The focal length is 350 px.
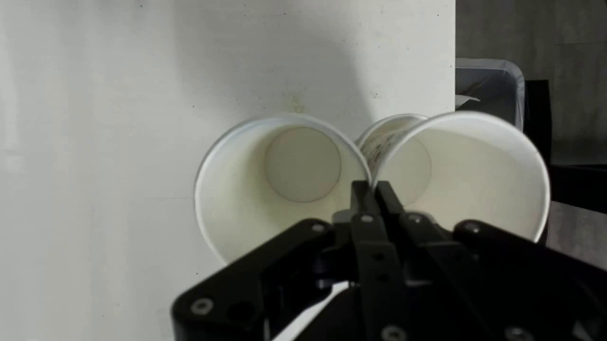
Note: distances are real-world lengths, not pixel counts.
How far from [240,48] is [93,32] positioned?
164 mm

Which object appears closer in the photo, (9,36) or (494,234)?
(494,234)

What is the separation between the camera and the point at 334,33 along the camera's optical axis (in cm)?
38.3

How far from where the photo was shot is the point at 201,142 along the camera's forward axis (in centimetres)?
39.2

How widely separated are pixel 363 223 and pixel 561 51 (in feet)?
4.702

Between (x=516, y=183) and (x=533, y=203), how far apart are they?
1.3cm

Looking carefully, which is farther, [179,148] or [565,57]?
[565,57]

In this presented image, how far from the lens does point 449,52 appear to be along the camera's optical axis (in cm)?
38.2

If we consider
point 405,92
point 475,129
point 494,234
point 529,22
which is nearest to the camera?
point 494,234

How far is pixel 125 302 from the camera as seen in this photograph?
1.329ft

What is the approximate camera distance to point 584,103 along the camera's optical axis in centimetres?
120.4

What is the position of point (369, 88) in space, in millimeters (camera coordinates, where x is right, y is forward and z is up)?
(70, 386, 92)

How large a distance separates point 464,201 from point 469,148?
35mm

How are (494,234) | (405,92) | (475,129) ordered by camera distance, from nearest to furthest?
1. (494,234)
2. (475,129)
3. (405,92)

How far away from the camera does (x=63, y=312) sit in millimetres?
408

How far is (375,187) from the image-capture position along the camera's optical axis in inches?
6.28

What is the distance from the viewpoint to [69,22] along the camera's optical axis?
15.22 inches

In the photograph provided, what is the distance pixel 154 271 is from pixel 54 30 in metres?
0.293

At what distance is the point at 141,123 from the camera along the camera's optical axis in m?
0.392

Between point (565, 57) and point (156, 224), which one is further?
point (565, 57)

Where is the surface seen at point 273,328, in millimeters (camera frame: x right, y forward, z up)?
(-9, 97, -44)

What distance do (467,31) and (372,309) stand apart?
1.344 m

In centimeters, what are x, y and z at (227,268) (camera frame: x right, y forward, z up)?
(-2.2, 9.9, -2.8)
